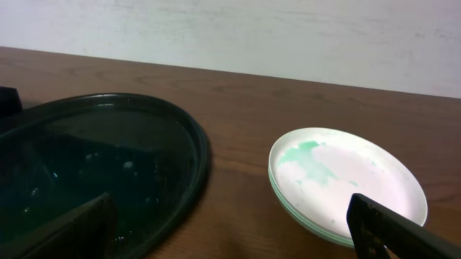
The tray located at column 101, row 173 appears at a camera distance of 31.3 centimeters.
The horizontal offset in the image from the tool tip to the tray located at column 101, row 173 is 17.2 centimeters left.
The along-axis distance from the fingertips to the top plate located at column 346, row 180 works out to 18.6 centimeters.
To center on the top plate located at column 346, row 180, the arm must translate right.
